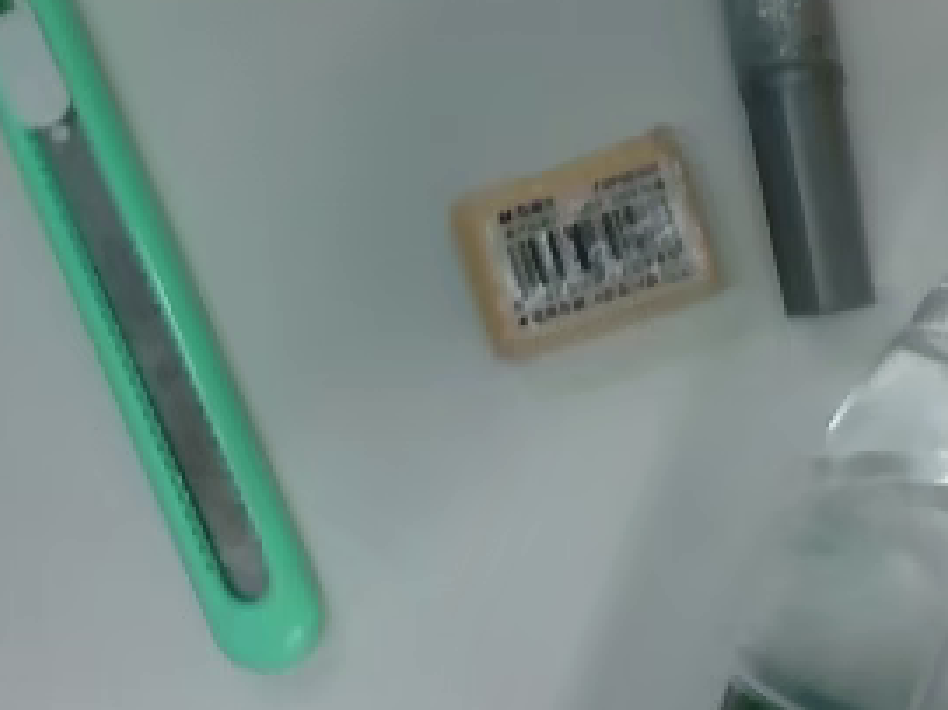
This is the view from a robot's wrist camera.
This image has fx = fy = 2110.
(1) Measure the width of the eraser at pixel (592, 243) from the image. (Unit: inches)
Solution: 1 in
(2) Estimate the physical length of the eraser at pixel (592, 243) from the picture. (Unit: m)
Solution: 0.03 m
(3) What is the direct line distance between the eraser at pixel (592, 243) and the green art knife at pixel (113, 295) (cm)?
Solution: 7 cm
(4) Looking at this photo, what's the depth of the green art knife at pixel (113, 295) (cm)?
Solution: 29 cm
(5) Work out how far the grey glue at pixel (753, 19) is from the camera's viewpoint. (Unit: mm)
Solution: 282 mm
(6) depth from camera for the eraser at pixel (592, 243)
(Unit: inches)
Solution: 11 in
